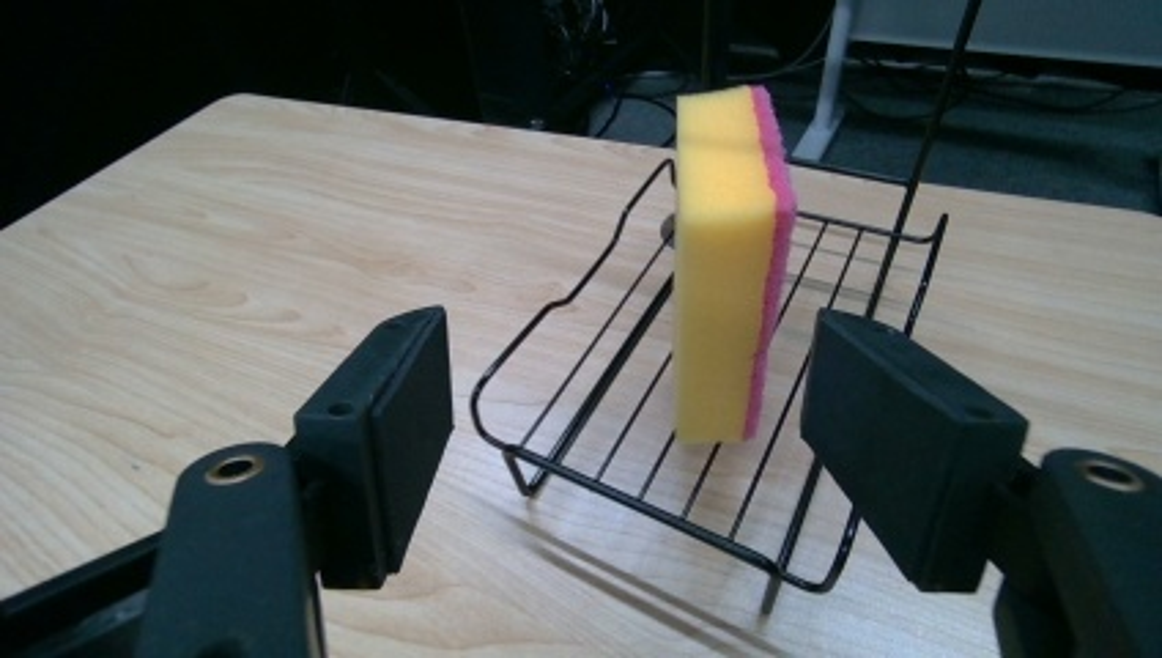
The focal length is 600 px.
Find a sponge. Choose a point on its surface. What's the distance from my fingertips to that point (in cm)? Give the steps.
Where the fingertips would meet: at (627, 363), depth: about 11.2 cm
Sponge: at (735, 196), depth: about 15.8 cm
Forward = object depth - fingertip depth = 15.8 - 11.2 = 4.6 cm
Right of the fingertips: about 3.2 cm
Down from the fingertips: about -4.2 cm
Straight-line distance = sqrt(forward^2 + right^2 + down^2) = sqrt(4.6^2 + 3.2^2 + (-4.2)^2) = 7.0 cm
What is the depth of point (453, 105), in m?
1.743
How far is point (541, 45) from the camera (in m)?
1.554
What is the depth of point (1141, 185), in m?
1.281
